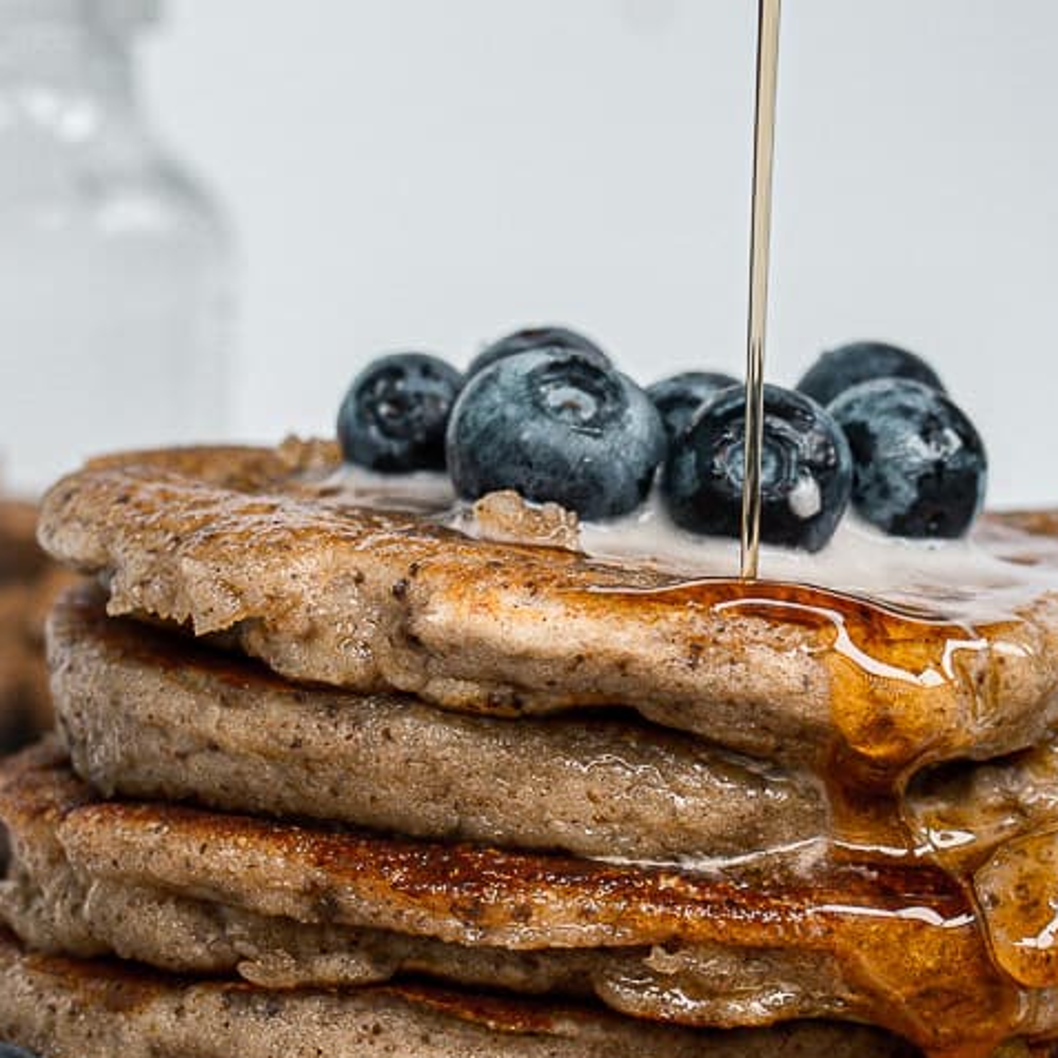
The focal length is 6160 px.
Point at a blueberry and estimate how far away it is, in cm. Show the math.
Position in the image: (555, 431)
Edges: (451, 418), (662, 449)
Apparent size = sqrt((662 - 451)**2 + (449 - 418)**2) = 213 px
True size ~ 1.7 cm
Distance = focal length * true size / apparent size = 6160 * 1.7 / 213 = 49.2 cm
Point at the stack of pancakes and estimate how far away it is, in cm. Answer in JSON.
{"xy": [622, 804], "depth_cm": 46.4}
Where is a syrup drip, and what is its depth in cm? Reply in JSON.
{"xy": [770, 43], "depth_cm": 49.1}
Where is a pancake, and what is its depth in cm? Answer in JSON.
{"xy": [415, 1041], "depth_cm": 46.5}
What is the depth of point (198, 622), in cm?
47.6
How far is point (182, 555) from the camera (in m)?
0.479
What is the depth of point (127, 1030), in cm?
47.7
